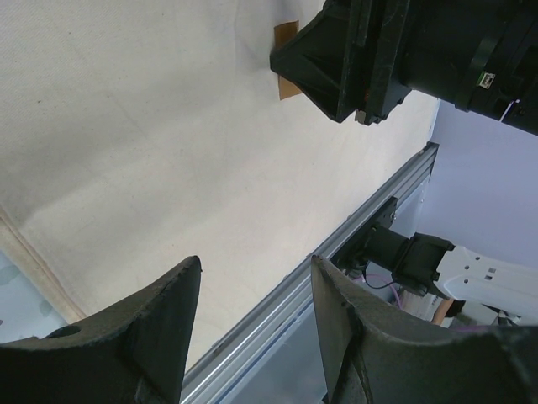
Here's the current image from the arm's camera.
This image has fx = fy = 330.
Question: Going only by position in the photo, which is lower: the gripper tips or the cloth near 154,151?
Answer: the gripper tips

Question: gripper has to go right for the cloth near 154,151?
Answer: nope

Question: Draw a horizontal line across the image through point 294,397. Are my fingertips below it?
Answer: nope

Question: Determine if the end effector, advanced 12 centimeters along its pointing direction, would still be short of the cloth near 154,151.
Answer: nope

